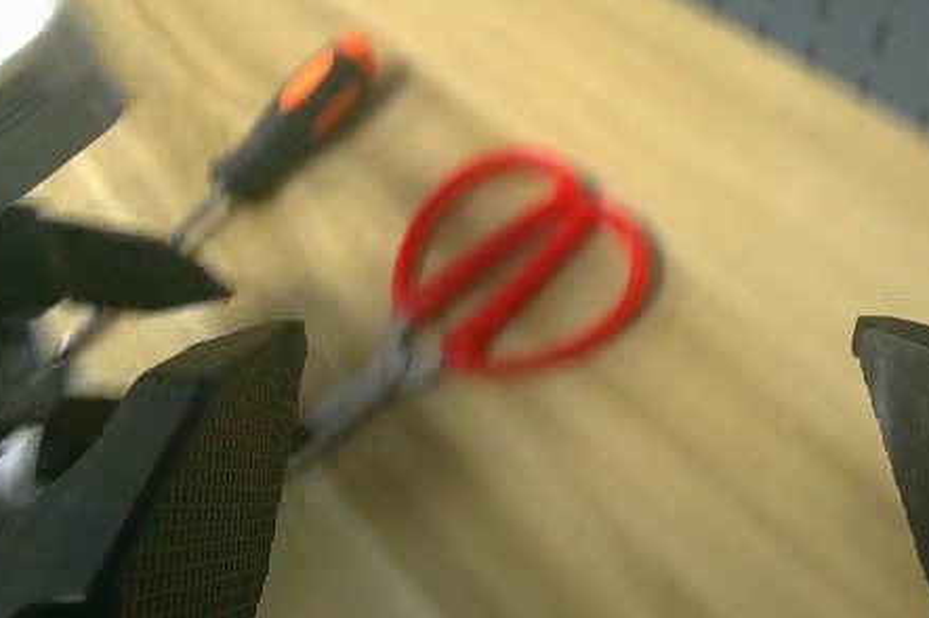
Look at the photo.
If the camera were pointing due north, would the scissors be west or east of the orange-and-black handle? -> east
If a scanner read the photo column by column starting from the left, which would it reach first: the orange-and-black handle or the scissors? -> the orange-and-black handle
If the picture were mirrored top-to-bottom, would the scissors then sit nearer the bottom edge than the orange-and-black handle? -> no
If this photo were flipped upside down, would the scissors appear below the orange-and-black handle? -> no
